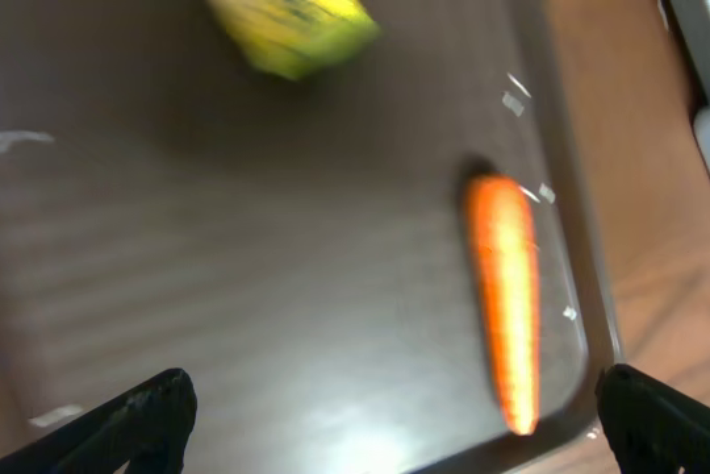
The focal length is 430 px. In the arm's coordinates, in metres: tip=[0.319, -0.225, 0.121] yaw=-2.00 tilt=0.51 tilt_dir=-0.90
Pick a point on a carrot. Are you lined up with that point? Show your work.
Carrot: pixel (506, 303)
Spot straight below the gripper: (335, 304)
Offset right in the image ≈ 0.085 m
Offset up in the image ≈ 0.002 m
Image right, in the arm's axes = (cos(yaw), sin(yaw)) = (cos(-2.00), sin(-2.00)) = (-0.416, -0.909)
Image up, in the arm's axes = (-sin(yaw), cos(yaw)) = (0.909, -0.416)
Move = offset right × image right + offset up × image up = 0.085 × (-0.416, -0.909) + 0.002 × (0.909, -0.416) = (-0.034, -0.078) m
Goal = tip + move = (0.319, -0.225) + (-0.034, -0.078) = (0.285, -0.303) m
Distance to move = √((-0.034)² + (-0.078)²) = 0.085 m
Lined up (within 0.02 m)? 0.085 ≥ 0.02, so no
